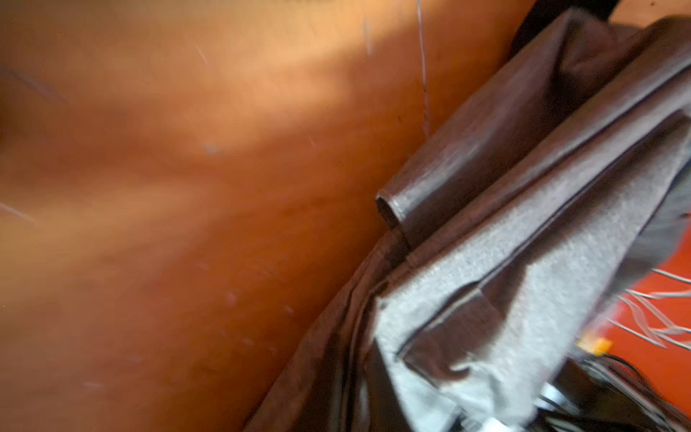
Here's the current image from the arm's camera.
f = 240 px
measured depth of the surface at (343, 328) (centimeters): 9.1
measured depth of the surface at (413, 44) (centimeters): 10.7
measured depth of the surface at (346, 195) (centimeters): 12.5
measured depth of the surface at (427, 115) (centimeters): 12.6
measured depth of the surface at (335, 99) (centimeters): 10.2
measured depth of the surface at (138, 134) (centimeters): 7.9
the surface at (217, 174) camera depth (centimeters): 9.4
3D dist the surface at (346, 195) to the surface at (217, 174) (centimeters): 5.9
